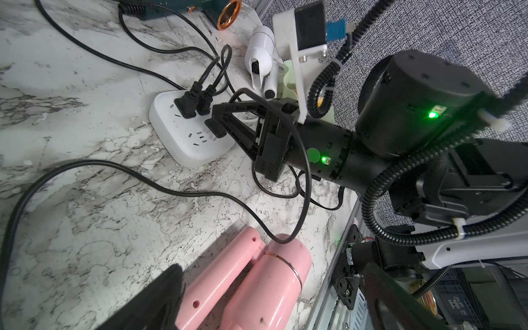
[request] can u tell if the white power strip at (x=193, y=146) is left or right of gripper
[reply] left
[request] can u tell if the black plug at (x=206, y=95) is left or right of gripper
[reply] left
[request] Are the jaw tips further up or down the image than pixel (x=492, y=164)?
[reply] down
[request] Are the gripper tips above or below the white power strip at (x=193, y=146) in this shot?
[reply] below
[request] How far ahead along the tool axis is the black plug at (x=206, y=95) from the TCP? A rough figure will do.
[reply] 20 centimeters
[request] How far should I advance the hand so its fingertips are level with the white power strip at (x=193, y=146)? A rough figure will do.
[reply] 16 centimeters
